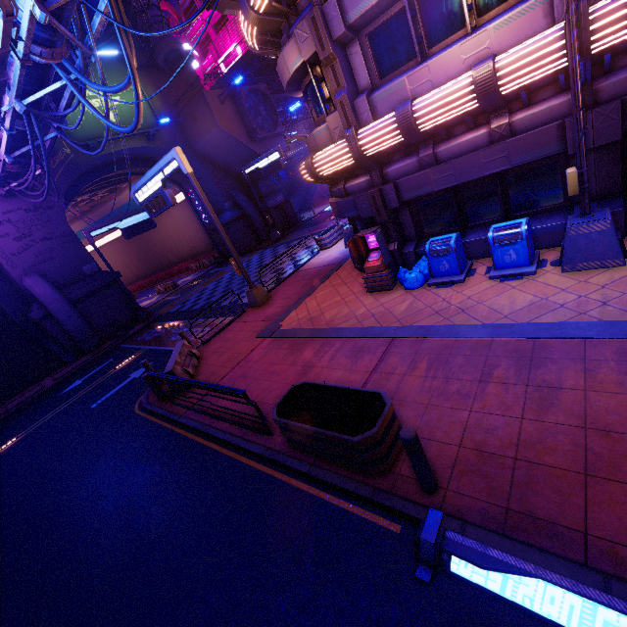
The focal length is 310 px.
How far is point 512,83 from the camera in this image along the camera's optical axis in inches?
263

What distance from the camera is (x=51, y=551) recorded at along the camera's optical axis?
6594 millimetres

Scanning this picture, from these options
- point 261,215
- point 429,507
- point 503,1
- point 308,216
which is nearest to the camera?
point 429,507

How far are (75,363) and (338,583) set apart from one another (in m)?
22.9

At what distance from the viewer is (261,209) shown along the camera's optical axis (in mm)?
31188

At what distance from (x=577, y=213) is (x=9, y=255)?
94.8 feet

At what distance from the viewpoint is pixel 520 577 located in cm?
318

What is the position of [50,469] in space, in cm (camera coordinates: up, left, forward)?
(-486, 817, 974)

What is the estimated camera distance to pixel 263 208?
31172 mm

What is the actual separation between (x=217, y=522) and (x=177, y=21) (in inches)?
2460

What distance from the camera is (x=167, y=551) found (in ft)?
17.7

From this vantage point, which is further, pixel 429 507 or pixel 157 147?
pixel 157 147

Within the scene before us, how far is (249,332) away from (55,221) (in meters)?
19.7

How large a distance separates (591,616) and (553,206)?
28.7 feet

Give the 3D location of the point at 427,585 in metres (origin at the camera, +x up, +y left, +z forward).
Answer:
(-3.09, -1.30, 3.56)

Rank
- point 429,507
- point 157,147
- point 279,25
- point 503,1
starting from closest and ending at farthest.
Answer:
point 429,507 → point 503,1 → point 279,25 → point 157,147

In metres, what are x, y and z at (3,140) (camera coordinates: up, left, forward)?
(7.61, 13.65, 13.80)

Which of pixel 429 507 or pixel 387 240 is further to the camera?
pixel 387 240

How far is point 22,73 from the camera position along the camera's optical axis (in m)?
10.2

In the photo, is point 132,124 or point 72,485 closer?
point 72,485

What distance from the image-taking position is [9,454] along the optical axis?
1228cm

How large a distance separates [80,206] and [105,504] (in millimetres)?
34907

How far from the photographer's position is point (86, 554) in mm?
6113
